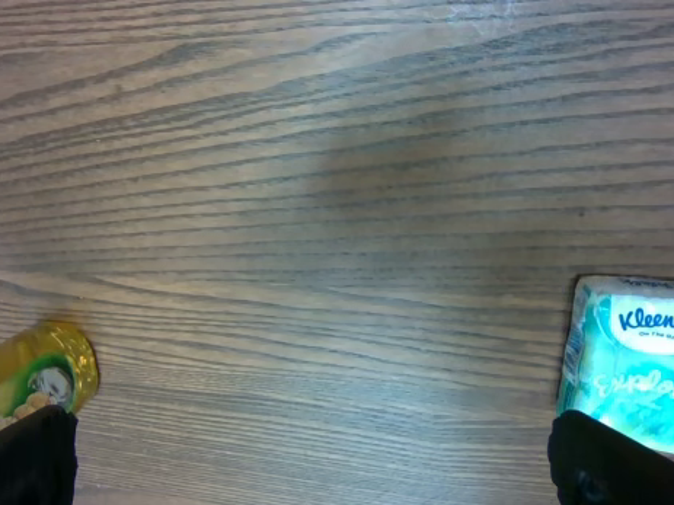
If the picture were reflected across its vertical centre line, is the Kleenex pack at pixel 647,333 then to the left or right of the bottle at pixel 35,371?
left
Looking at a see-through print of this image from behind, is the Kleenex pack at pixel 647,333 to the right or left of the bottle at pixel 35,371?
left
